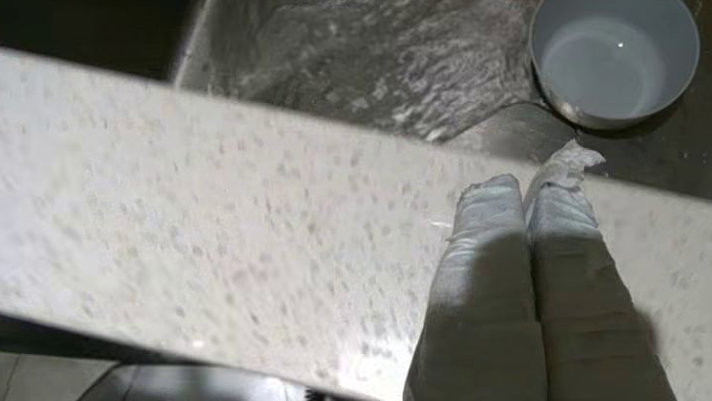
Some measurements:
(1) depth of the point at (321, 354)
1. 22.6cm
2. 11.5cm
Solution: 1
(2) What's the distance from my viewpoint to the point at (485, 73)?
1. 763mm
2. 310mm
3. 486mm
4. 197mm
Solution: 3
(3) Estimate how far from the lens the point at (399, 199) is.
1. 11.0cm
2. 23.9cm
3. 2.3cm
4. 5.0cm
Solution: 2
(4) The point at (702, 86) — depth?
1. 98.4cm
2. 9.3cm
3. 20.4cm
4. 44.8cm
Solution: 4
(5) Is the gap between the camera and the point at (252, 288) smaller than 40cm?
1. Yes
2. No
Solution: 1
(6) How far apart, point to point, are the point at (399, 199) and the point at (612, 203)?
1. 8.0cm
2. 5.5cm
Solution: 1
